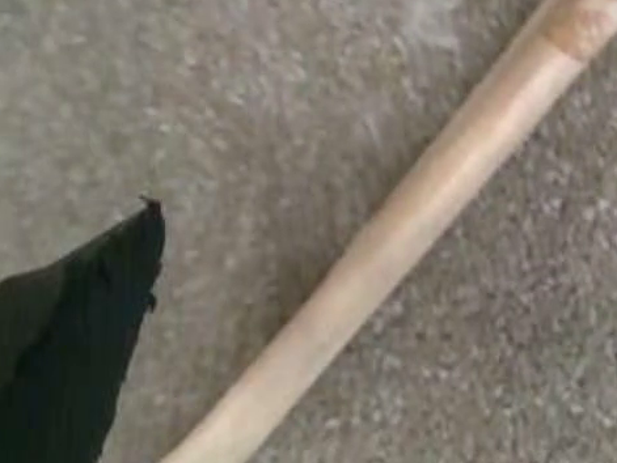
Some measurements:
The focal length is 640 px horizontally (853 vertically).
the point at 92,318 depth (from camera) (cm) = 9.9
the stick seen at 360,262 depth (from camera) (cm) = 13.3
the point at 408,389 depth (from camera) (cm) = 14.5
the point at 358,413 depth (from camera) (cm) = 14.7
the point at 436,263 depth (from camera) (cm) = 14.6
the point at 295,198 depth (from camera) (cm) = 15.6
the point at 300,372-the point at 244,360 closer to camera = point at 300,372
